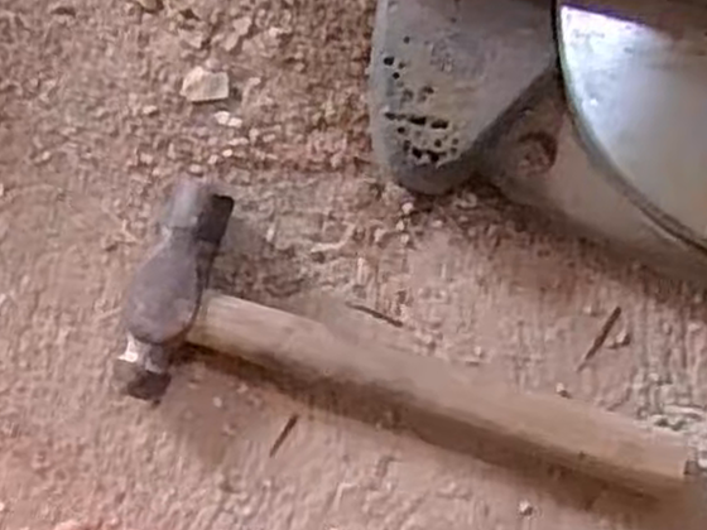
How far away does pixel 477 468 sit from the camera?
1.525ft

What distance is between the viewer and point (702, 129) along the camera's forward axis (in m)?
0.444

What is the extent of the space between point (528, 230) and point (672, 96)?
0.296ft

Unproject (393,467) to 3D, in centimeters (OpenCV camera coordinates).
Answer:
(1.8, 9.3, 46.8)

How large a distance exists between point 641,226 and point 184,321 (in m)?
0.208

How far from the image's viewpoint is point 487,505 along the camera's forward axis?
463mm

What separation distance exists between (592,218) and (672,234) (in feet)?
0.117

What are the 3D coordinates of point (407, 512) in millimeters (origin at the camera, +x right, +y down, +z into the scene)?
(25, 114, 465)

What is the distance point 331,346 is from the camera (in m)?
0.453

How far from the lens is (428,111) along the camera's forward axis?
44.8 cm

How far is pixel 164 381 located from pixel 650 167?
23.8 cm

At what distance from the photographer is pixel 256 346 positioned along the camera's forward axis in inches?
17.81

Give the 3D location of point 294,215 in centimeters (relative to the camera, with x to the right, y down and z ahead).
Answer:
(-2.8, -2.4, 48.5)

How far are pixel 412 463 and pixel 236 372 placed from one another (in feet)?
0.300

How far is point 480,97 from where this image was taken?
17.73 inches

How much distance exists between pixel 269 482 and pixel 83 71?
0.717ft

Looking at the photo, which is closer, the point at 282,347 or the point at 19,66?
the point at 282,347

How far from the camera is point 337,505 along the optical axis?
1.531 feet

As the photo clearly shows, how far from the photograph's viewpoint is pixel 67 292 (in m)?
0.483

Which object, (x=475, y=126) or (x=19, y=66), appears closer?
(x=475, y=126)
